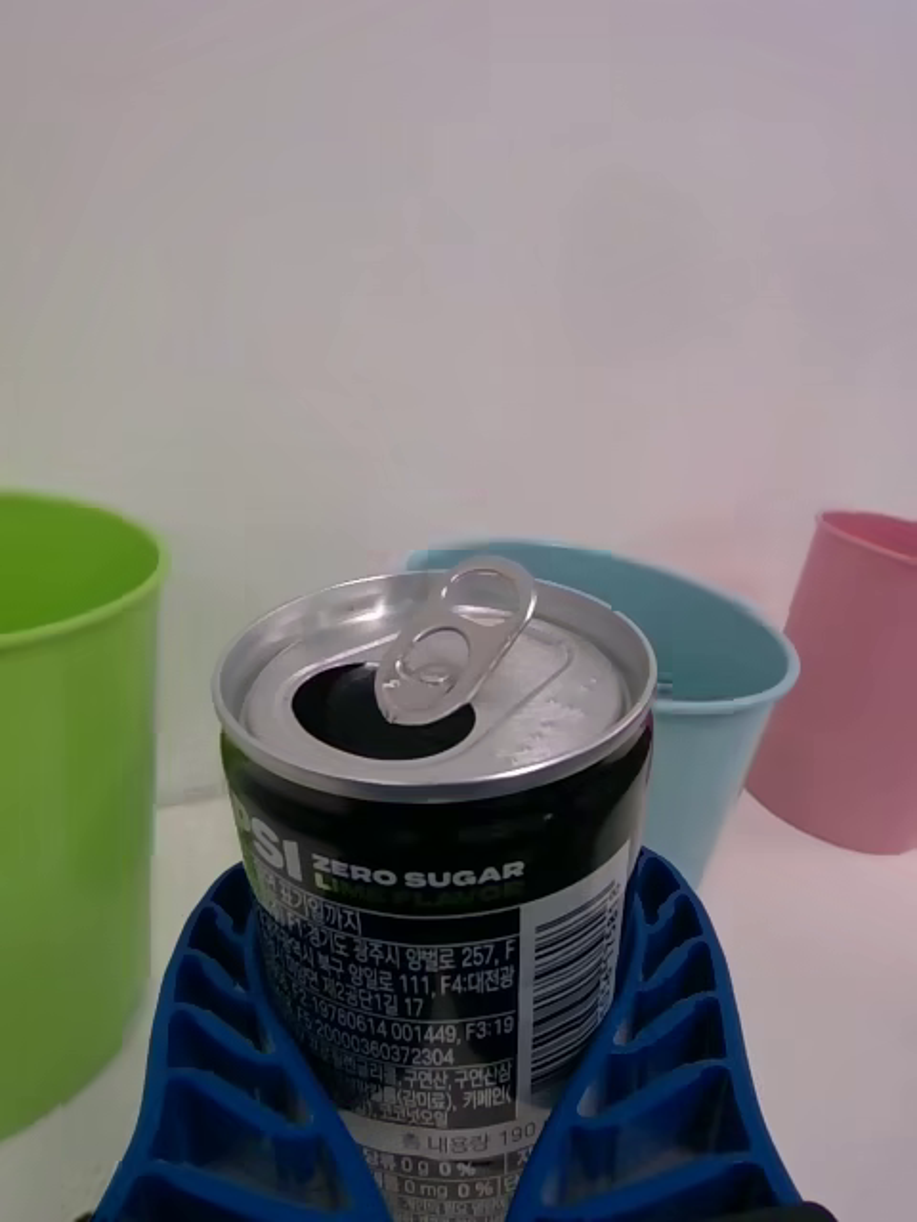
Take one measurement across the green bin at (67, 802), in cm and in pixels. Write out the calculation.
Actual size ≈ 25.8 cm
Edges: (82, 505), (82, 1089)
Apparent size = 1089 − 505 = 584 px
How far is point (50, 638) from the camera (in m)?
0.23
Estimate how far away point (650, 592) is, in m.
0.38
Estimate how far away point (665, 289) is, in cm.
52.3
